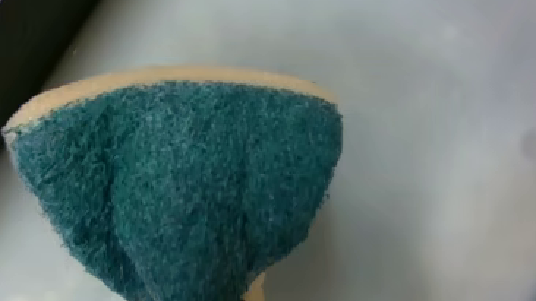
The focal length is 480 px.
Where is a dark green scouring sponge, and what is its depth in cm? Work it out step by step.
Location: (173, 158)
Edge pixels: (97, 276), (339, 114)
Size in the image = √((339 - 97)² + (276 - 114)²) = 291 px
Real size ≈ 5.1 cm
Distance from the camera = focal length × real size / size in the image = 480 × 5.1 / 291 = 8.4 cm
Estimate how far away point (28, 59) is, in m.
0.126
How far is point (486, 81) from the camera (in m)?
0.150
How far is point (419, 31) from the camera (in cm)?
14.8
